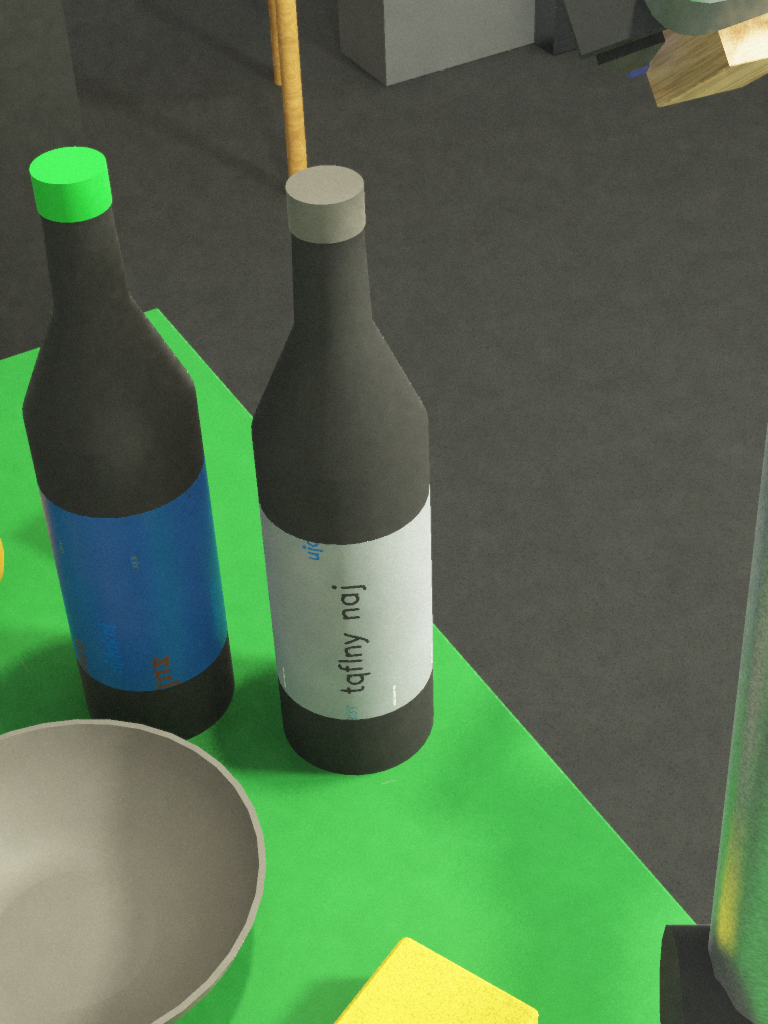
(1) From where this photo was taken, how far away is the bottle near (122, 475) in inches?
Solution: 27.5 inches.
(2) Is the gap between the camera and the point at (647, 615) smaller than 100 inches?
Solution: Yes.
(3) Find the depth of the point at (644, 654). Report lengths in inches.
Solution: 66.5 inches.
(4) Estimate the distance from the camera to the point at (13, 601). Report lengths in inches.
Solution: 35.2 inches.
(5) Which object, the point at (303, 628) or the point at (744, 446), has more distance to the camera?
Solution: The point at (744, 446).
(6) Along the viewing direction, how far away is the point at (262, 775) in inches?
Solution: 31.3 inches.
